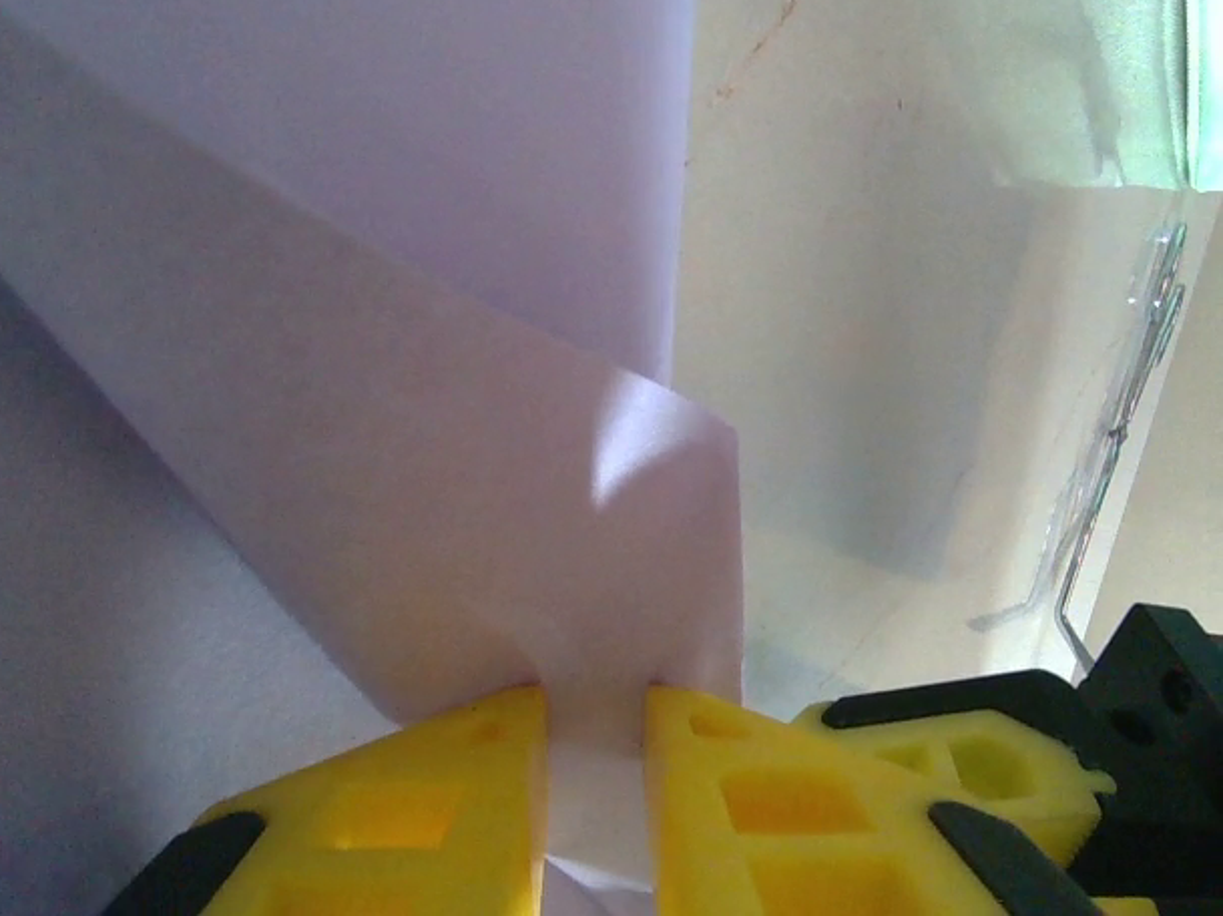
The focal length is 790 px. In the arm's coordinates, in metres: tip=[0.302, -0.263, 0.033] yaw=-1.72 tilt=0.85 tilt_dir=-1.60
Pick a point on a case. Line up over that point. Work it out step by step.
Case: pixel (1143, 55)
Spot straight below the gripper: (594, 726)
Offset right in the picture ≈ 0.293 m
Offset up in the picture ≈ 0.091 m
Picture right, in the arm's axes = (cos(yaw), sin(yaw)) = (cos(-1.72), sin(-1.72)) = (-0.149, -0.989)
Picture up, in the arm's axes = (-sin(yaw), cos(yaw)) = (0.989, -0.149)
Move = offset right × picture right + offset up × picture up = 0.293 × (-0.149, -0.989) + 0.091 × (0.989, -0.149) = (0.046, -0.303) m
Target = tip + move = (0.302, -0.263) + (0.046, -0.303) = (0.348, -0.566) m
Length of the move = √(0.046² + (-0.303)²) = 0.306 m
Lined up already (within 0.02 m)? 0.306 ≥ 0.02, so no
